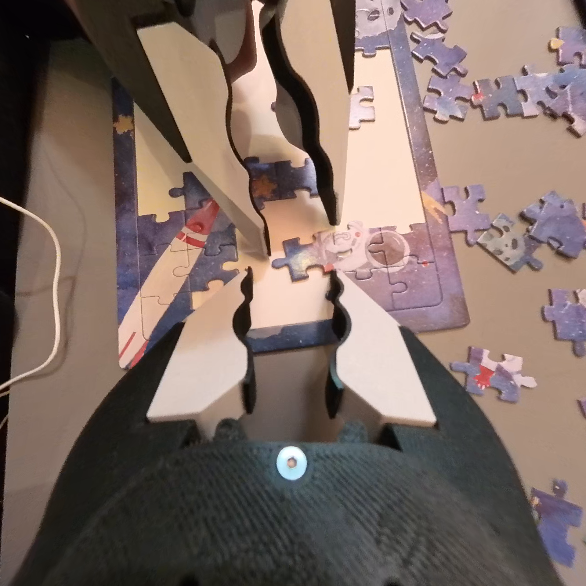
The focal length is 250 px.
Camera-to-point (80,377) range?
5.8 inches
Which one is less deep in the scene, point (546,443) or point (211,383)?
point (211,383)
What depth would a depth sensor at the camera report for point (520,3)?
7.4 inches
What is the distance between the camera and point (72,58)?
7.1 inches
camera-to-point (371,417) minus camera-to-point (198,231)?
-3.8 inches
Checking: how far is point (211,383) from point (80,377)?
5.3 inches
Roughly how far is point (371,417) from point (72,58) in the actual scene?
11.6 inches
